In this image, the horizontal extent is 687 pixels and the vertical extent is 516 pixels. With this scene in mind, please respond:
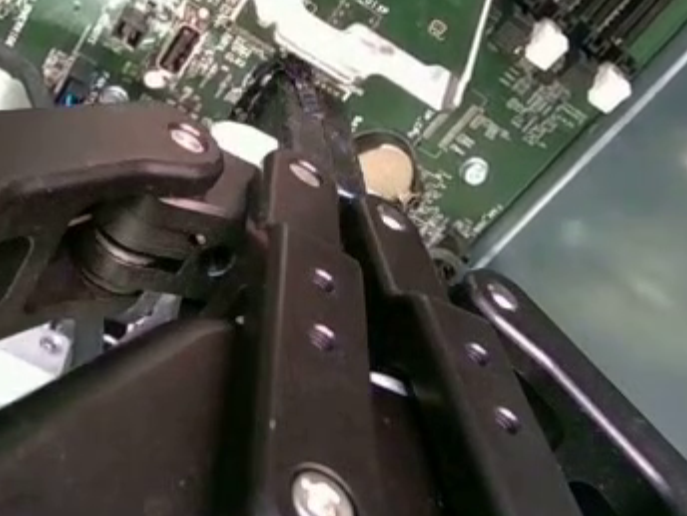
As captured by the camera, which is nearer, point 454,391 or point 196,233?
point 454,391

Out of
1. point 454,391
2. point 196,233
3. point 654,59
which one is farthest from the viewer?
point 654,59

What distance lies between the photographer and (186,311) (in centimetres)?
11.9

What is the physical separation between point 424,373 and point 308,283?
1.8 centimetres

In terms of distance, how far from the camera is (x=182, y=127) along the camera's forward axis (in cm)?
11.8

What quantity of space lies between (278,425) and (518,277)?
16.2cm

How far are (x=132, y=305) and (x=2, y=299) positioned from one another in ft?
0.083

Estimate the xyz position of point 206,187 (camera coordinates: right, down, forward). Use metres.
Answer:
(-0.020, -0.010, 0.114)

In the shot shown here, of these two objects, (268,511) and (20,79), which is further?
(20,79)

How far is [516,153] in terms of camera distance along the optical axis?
0.745 ft

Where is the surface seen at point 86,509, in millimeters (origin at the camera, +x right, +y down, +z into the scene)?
(-21, 20, 63)

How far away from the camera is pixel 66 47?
195mm

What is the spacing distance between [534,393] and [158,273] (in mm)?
57

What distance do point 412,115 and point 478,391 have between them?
13.3 cm

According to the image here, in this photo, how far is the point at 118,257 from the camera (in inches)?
4.34

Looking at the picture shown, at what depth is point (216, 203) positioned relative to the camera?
0.380ft

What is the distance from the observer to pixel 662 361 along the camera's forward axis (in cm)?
19.2

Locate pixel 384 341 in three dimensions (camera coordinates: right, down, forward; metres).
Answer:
(0.005, 0.011, 0.111)

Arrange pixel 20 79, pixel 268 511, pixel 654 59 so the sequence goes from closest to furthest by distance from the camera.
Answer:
pixel 268 511, pixel 20 79, pixel 654 59

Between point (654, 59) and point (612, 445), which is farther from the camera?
point (654, 59)

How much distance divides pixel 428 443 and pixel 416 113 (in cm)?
13.7

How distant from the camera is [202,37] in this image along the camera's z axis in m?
0.197

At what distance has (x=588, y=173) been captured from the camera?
0.220 m
